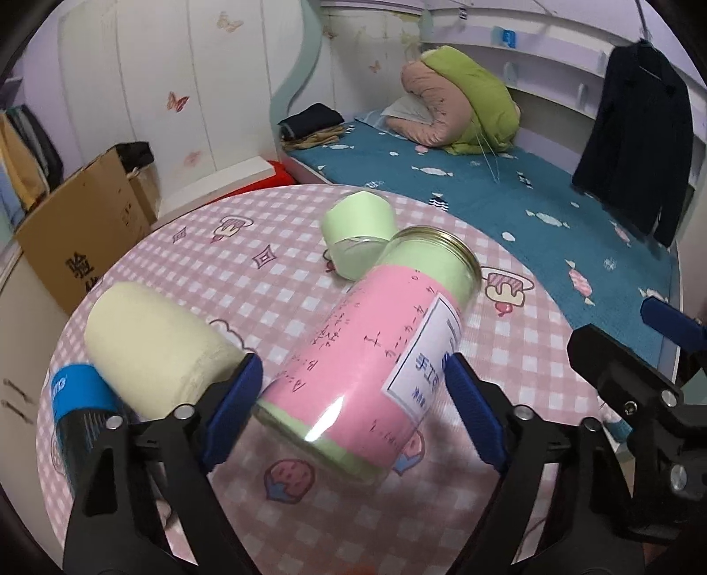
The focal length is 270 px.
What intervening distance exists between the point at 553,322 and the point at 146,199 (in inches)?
54.74

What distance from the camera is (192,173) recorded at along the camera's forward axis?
4.046ft

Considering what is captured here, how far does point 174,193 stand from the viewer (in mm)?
1194

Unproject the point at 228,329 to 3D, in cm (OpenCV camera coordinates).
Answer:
(-9.7, 3.5, 19.3)

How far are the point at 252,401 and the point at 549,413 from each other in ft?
0.566

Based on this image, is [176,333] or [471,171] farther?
[471,171]

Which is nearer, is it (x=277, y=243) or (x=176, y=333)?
(x=176, y=333)

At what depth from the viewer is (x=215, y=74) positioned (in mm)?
943

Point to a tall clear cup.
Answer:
(376, 345)

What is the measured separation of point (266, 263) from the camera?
242 mm

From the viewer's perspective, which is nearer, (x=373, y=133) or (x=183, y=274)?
(x=183, y=274)

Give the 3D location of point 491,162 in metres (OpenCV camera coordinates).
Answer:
(0.641, -0.572, 1.059)

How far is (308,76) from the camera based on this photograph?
120.9cm

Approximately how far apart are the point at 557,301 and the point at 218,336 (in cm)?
67.6

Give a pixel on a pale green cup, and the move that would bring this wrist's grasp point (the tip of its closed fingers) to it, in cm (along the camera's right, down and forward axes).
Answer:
(358, 235), offset (0.3, -6.9, 5.2)

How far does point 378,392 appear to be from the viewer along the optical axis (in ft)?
0.301

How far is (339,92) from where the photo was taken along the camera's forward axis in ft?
4.493

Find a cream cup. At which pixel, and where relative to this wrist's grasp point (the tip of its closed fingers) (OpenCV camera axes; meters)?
[159, 350], offset (-0.093, -0.004, -0.028)

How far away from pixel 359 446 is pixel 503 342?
0.444 feet

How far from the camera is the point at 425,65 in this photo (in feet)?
3.379

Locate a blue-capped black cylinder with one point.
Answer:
[80, 398]

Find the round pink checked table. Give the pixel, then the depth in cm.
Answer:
[265, 274], 23.2 cm
